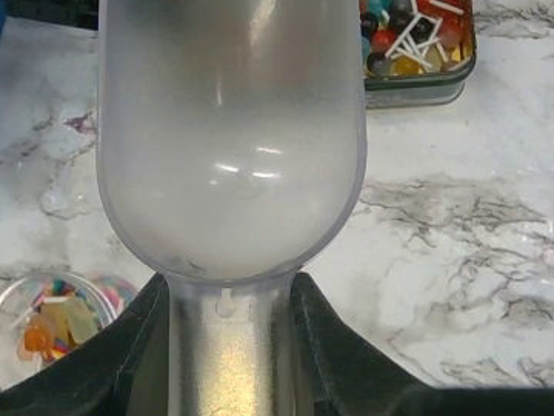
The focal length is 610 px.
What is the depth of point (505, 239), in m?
0.341
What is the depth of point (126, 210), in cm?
12.3
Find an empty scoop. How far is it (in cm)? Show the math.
Pixel: (228, 127)
Opposite edges: (103, 203), (354, 203)
Size in the image = 354 − 103 = 251 px
True size ≈ 5.2 cm
Depth = focal length × true size / size in the image = 610 × 5.2 / 251 = 12.6 cm
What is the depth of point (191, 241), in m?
0.121
